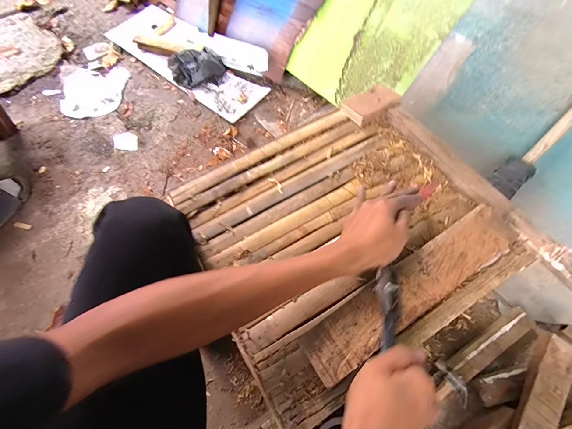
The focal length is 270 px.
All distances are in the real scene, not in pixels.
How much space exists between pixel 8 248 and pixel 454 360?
1279mm

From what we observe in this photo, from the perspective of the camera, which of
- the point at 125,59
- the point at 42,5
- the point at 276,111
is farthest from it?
the point at 42,5

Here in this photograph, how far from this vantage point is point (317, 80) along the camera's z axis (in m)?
1.013

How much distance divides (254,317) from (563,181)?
0.766 m

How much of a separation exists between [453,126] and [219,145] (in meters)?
0.739

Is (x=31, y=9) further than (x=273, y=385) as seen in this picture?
Yes

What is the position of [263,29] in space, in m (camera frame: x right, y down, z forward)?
(-0.089, -0.717, 1.038)

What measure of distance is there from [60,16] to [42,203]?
113.2cm

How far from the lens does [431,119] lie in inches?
29.31

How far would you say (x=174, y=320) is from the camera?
230 millimetres

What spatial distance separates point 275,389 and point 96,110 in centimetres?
122.7

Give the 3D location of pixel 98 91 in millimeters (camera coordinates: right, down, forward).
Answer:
(-760, -499, 1084)

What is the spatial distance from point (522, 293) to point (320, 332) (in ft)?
2.249

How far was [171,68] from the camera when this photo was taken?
110.6 cm

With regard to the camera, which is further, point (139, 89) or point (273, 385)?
point (139, 89)

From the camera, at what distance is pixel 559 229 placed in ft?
2.034

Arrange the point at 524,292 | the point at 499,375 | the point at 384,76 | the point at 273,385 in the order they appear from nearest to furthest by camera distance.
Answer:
1. the point at 273,385
2. the point at 499,375
3. the point at 524,292
4. the point at 384,76

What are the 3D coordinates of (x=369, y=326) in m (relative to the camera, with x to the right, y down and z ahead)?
(0.094, 0.126, 0.300)

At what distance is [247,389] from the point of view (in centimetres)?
64.3

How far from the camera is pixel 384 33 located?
785 millimetres

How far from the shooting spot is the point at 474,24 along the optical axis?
0.661m

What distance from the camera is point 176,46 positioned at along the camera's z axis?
1.146 m

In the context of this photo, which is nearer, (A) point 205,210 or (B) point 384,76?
(A) point 205,210
